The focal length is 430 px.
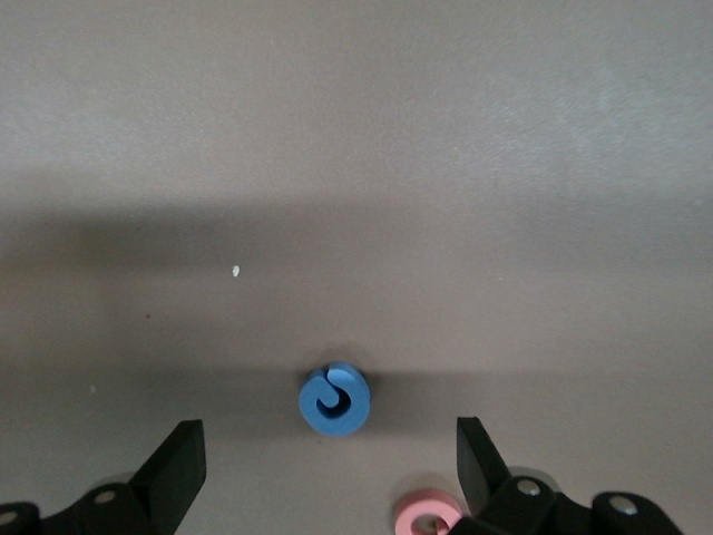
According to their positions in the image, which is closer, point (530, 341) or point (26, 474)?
point (530, 341)

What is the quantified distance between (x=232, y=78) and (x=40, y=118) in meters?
0.087

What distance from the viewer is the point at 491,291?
18.6cm

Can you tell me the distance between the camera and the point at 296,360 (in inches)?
7.81

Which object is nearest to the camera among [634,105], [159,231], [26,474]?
[634,105]

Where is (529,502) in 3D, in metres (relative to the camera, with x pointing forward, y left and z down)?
(0.098, -0.039, 0.054)

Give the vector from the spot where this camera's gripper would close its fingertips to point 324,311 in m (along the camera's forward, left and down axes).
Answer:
(0.029, 0.004, -0.041)

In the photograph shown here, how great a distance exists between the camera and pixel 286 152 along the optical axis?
18.0 centimetres

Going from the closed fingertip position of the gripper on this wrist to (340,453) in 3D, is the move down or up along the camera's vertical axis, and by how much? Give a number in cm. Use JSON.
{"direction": "down", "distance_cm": 2.8}

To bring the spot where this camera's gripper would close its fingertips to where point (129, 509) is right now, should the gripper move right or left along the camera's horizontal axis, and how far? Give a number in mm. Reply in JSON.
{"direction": "left", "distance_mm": 42}

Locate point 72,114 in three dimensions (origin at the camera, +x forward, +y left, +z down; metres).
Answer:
(0.183, 0.122, -0.066)

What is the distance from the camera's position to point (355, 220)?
184 millimetres

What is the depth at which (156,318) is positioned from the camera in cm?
19.8

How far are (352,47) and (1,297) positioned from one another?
0.197 meters

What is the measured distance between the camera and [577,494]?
202 millimetres

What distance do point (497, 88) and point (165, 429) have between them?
0.216 meters

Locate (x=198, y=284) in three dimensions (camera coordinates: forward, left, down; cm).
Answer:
(19.4, 7.2, 0.7)

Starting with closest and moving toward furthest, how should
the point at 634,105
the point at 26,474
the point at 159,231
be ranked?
the point at 634,105, the point at 159,231, the point at 26,474

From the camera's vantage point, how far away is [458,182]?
0.584 feet

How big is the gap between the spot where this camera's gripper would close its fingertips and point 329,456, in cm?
5.3

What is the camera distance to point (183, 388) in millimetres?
205

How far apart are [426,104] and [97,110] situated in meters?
0.139

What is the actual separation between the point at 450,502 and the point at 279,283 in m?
0.130

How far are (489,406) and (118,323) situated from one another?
0.176 meters

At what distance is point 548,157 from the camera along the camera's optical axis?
0.174m

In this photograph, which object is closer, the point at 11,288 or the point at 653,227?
the point at 653,227

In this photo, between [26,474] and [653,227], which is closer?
[653,227]
